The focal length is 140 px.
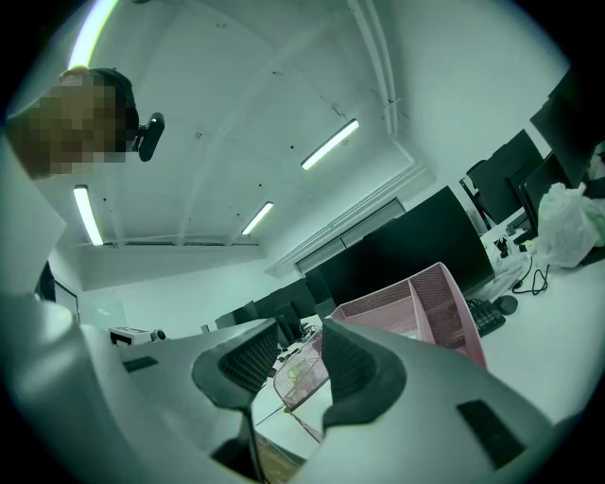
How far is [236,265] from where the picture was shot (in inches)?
147.31

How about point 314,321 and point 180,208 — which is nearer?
point 314,321

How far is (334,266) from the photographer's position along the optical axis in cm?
50.2

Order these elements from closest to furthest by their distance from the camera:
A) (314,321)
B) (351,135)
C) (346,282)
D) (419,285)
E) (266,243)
(419,285) < (346,282) < (314,321) < (351,135) < (266,243)

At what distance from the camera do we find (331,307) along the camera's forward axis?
67.8 centimetres

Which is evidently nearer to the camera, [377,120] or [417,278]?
[417,278]

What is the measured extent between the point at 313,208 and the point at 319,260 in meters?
1.462

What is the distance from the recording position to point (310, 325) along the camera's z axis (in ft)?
3.787

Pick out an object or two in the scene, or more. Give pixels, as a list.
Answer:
- organizer (431,307)

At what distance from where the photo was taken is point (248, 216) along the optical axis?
358.2 cm

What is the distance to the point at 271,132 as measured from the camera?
1.930m

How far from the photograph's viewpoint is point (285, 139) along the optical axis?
2.153 m

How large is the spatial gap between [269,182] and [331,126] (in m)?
1.696

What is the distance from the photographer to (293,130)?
6.766 feet

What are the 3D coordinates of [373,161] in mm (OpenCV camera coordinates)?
(1554, -1805, 2708)

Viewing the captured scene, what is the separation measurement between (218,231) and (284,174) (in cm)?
226.1

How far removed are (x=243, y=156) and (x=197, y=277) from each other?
273.8 cm

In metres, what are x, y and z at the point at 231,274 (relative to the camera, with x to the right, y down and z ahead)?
(-1.883, 0.825, 3.461)
